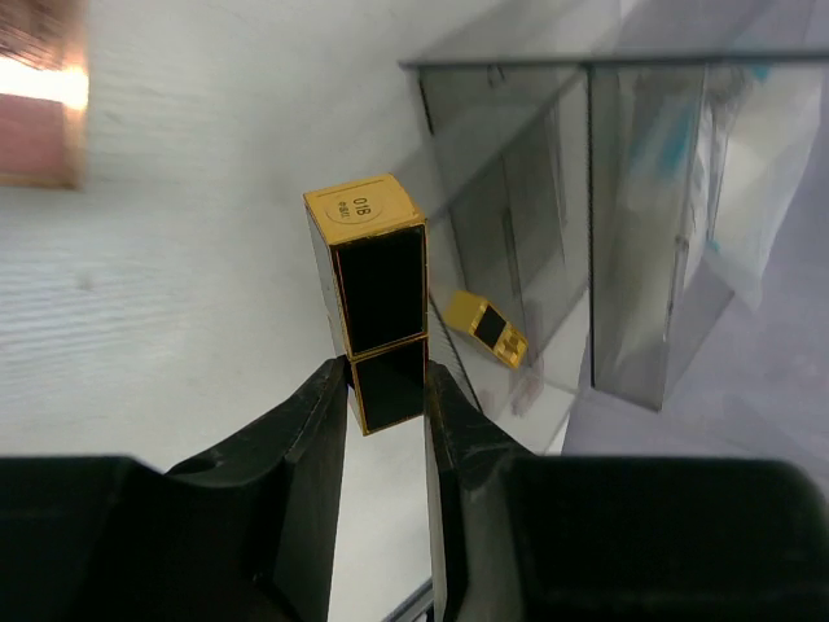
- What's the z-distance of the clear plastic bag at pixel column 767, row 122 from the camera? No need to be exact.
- Approximately 0.31 m.
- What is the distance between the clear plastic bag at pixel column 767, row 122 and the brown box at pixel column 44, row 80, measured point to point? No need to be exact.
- Approximately 0.37 m.
